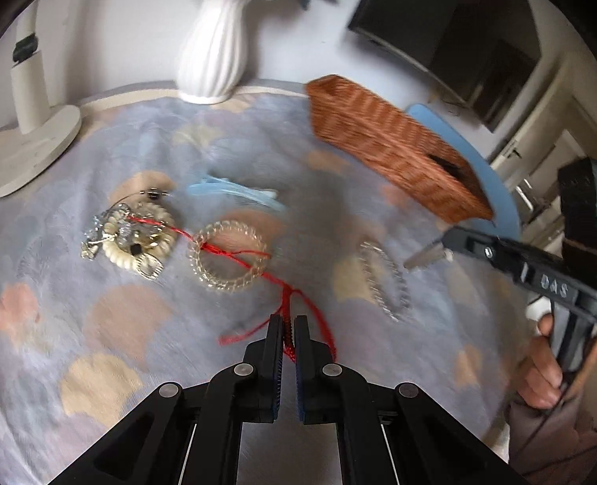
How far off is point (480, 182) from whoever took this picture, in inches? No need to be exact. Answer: Looks like 12 in.
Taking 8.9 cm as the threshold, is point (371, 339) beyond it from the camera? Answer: Yep.
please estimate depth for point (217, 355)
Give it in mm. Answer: Maybe 119 mm.
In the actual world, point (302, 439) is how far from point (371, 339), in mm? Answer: Best guess: 84 mm.
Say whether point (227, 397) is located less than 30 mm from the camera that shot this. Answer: Nope.
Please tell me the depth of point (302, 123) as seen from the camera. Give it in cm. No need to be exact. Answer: It's roughly 30 cm from the lens.
